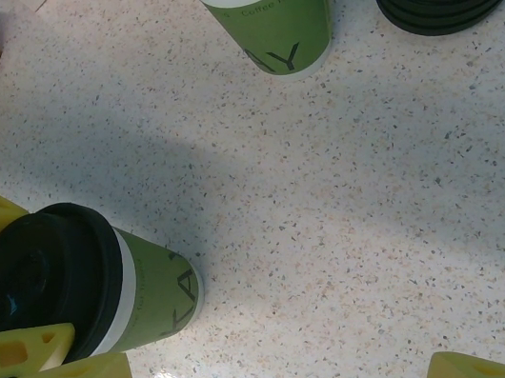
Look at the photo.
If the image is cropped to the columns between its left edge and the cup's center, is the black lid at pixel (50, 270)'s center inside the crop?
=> yes
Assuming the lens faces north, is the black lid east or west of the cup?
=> west
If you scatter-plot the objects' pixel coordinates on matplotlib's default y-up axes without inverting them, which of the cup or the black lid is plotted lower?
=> the cup
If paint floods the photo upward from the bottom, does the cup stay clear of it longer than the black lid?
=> yes
